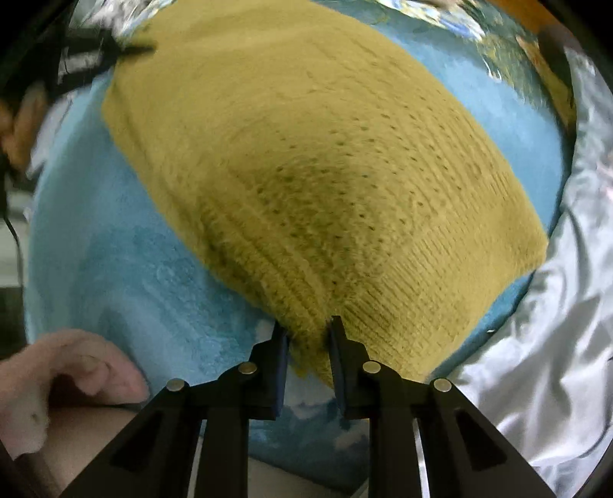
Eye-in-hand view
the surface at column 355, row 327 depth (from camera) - 11.8 cm
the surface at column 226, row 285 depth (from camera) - 12.9 cm
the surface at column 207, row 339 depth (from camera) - 13.2 cm
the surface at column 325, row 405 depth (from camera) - 13.0 cm
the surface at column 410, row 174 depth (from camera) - 11.6 cm
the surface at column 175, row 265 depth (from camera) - 13.4 cm
